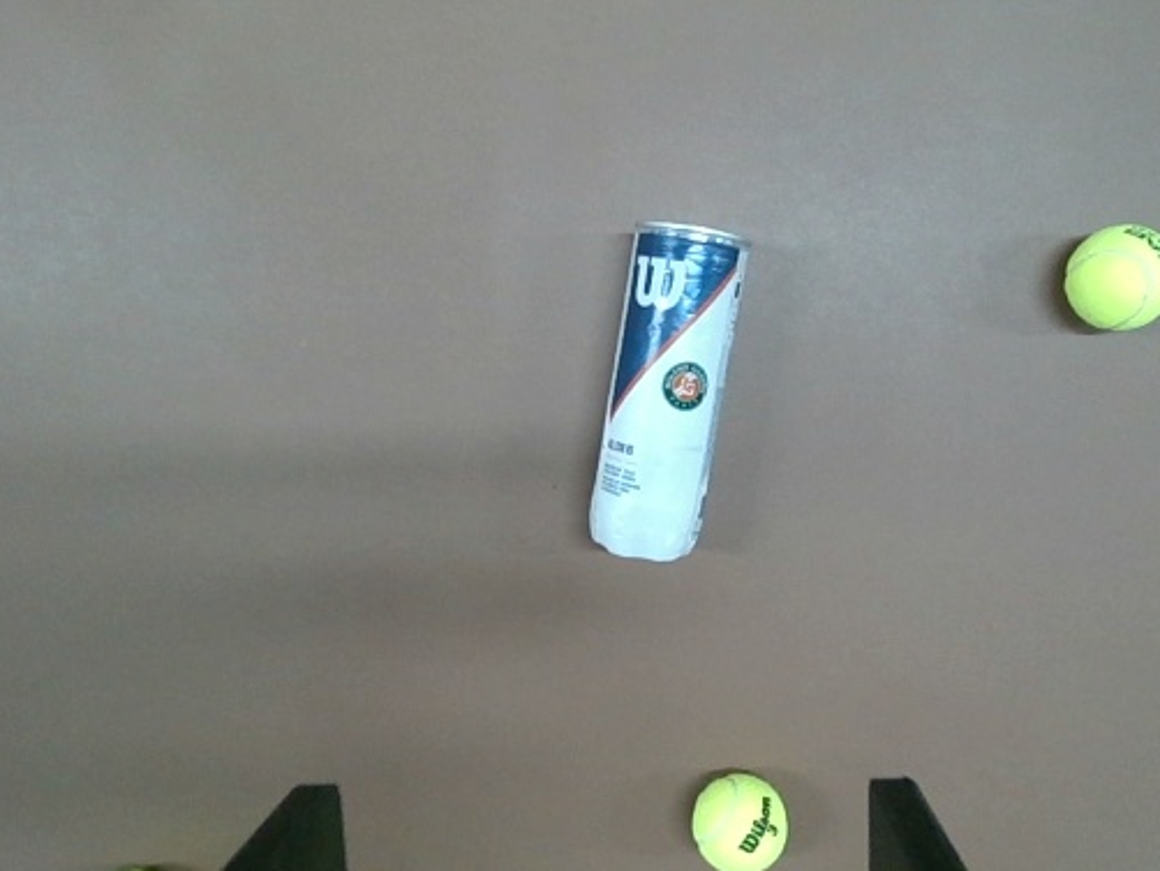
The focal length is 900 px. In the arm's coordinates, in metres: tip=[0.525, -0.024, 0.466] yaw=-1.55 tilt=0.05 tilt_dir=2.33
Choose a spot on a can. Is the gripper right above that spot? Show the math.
Can: at (685, 289)
Where the gripper would land: (665, 468)
Offset right in the picture ≈ 0.012 m
Offset up in the picture ≈ 0.110 m
Picture right, in the arm's axes = (cos(yaw), sin(yaw)) = (cos(-1.55), sin(-1.55)) = (0.021, -1.000)
Picture up, in the arm's axes = (-sin(yaw), cos(yaw)) = (1.000, 0.021)
Move = offset right × picture right + offset up × picture up = 0.012 × (0.021, -1.000) + 0.110 × (1.000, 0.021) = (0.110, -0.010) m
Target = tip + move = (0.525, -0.024) + (0.110, -0.010) = (0.635, -0.034) m
Distance to move = √(0.110² + (-0.010)²) = 0.110 m
Lined up (within 0.02 m)? 0.110 ≥ 0.02, so no
